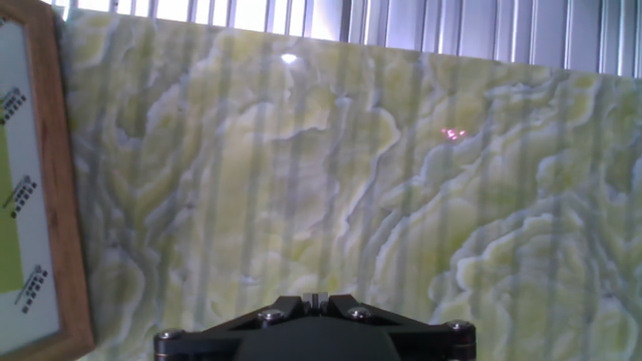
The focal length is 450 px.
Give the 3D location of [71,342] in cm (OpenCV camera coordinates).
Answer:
(-23.2, 15.3, 41.9)

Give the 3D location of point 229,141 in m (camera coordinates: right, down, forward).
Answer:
(-0.097, -0.035, 0.465)

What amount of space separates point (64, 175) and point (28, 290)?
0.11 m

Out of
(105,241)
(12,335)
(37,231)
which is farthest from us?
(105,241)

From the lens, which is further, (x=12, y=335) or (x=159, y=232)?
(x=159, y=232)

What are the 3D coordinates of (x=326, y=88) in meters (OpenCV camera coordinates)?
(0.003, -0.092, 0.474)

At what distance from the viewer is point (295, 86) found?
472 millimetres

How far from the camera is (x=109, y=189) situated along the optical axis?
45.6 centimetres

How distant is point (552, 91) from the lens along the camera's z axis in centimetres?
48.7

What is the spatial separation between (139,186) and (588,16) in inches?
20.08

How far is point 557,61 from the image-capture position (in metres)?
0.49

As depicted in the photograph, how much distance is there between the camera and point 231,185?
46.3 centimetres

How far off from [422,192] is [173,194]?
25.6cm

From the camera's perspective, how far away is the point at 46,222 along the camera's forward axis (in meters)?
0.42

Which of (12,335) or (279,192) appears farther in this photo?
(279,192)

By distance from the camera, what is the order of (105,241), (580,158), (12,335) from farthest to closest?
(580,158), (105,241), (12,335)

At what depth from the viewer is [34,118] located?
425mm

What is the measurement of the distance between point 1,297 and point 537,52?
55.4 cm

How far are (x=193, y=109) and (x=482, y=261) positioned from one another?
337 mm

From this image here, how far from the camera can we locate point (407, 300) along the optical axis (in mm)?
465

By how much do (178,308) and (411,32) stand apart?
37.3cm

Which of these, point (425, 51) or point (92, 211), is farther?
point (425, 51)

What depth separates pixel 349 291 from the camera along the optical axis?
0.46 m
